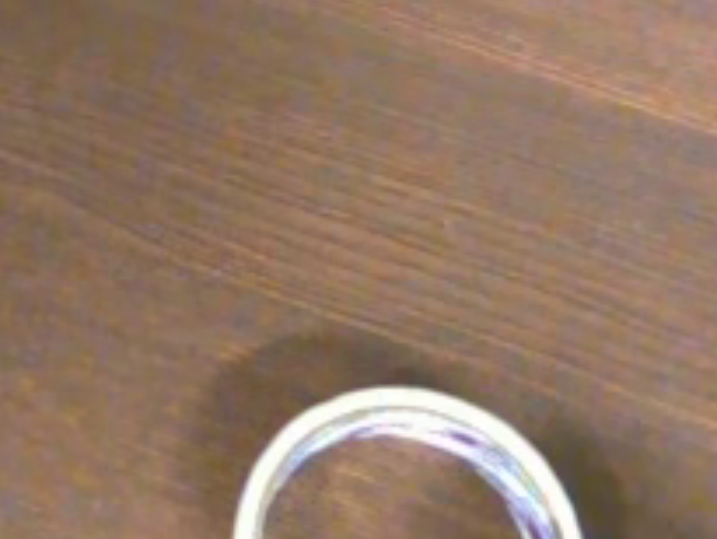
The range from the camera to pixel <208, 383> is 34.8 centimetres.
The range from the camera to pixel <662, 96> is 41.1 centimetres.
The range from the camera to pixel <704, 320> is 37.9 centimetres.
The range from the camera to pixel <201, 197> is 37.4 centimetres.
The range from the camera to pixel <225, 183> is 37.7 centimetres.
